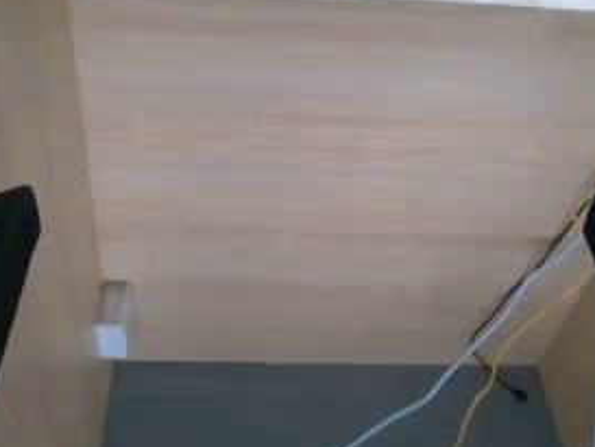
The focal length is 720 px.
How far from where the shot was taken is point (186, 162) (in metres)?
0.86

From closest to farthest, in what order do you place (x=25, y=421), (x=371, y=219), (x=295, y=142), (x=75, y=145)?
(x=25, y=421)
(x=75, y=145)
(x=295, y=142)
(x=371, y=219)

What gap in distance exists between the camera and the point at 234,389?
112.2 centimetres

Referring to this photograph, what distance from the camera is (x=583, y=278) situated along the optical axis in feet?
3.55

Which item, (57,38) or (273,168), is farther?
(273,168)

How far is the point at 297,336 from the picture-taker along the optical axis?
44.81 inches

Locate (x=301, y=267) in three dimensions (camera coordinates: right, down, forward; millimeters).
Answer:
(4, 64, 1022)

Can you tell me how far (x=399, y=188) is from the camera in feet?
3.06

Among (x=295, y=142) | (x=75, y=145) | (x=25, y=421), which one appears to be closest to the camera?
(x=25, y=421)

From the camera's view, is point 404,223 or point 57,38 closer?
point 57,38

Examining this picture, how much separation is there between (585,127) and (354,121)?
11.20 inches

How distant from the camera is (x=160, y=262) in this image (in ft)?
3.23

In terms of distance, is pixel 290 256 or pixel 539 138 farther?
pixel 290 256

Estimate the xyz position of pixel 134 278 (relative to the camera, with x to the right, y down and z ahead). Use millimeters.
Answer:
(-231, 79, 999)

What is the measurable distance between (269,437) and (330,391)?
0.407 ft

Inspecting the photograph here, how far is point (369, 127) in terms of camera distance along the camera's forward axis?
0.86 meters

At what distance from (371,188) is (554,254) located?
0.30 metres

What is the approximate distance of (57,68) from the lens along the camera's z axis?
2.212 ft

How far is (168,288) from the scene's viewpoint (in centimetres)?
102.8

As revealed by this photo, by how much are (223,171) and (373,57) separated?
0.742ft

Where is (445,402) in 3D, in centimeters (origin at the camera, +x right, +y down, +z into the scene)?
(23.5, 28.9, 116.0)

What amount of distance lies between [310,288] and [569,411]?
0.45m

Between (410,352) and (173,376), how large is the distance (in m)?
0.39
